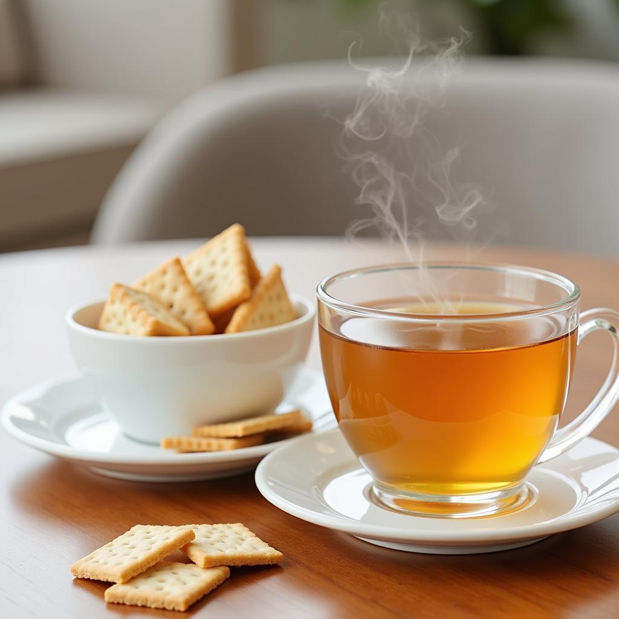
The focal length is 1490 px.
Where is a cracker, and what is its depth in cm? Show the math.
Pixel: (168, 586)
Opposite edges: (104, 595), (229, 575)
Size in the image = √((229 - 104)² + (595 - 575)²) = 127 px
Physical size ≈ 4.4 cm
Depth = focal length · physical size / size in the image = 1490 · 4.4 / 127 = 51.6 cm
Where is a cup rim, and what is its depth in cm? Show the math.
Pixel: (450, 317)
Opposite edges: (316, 293), (580, 293)
Size in the image = 580 - 316 = 264 px
Physical size ≈ 10.2 cm
Depth = focal length · physical size / size in the image = 1490 · 10.2 / 264 = 57.6 cm
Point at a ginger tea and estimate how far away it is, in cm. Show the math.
Pixel: (448, 395)
Opposite edges: (329, 395), (565, 395)
Size in the image = 565 - 329 = 236 px
Physical size ≈ 8.9 cm
Depth = focal length · physical size / size in the image = 1490 · 8.9 / 236 = 56.2 cm
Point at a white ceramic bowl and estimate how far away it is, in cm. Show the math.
Pixel: (187, 371)
Opposite edges: (84, 377), (300, 366)
Size in the image = √((300 - 84)² + (377 - 366)²) = 216 px
Physical size ≈ 9.3 cm
Depth = focal length · physical size / size in the image = 1490 · 9.3 / 216 = 64.2 cm
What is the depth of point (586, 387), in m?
0.728
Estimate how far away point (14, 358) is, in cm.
79.6
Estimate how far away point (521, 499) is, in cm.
57.3
